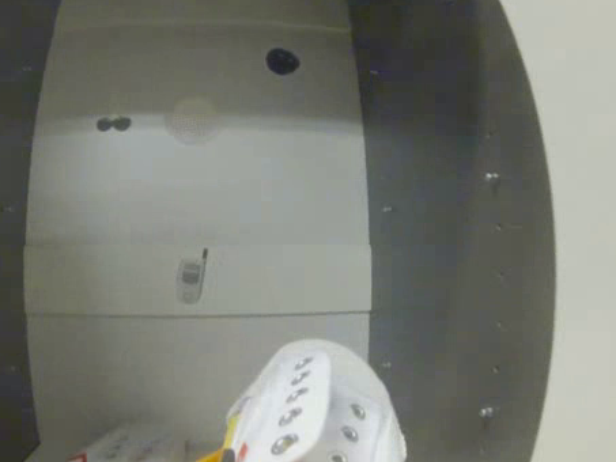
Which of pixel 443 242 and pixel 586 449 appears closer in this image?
pixel 586 449

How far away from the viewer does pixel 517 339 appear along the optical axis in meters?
0.214

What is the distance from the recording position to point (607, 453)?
0.437ft

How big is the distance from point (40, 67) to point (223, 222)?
275mm

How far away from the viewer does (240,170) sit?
0.426 meters

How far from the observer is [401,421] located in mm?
342

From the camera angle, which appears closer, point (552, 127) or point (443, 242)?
point (552, 127)

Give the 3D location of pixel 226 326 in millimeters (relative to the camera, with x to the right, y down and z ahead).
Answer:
(-75, 102, 401)

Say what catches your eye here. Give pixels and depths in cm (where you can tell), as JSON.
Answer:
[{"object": "pale back panel", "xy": [200, 174], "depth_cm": 41.6}, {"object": "white shoe", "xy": [320, 420]}]

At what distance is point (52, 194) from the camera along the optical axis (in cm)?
37.6

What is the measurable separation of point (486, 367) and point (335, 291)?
208 millimetres

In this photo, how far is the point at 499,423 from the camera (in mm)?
214

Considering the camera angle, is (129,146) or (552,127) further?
(129,146)

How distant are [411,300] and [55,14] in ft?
1.665

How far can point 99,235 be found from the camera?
384 mm

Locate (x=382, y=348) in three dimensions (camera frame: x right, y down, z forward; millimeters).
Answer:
(72, 123, 398)

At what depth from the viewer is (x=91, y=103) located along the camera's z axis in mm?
398

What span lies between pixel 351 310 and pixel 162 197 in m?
0.221
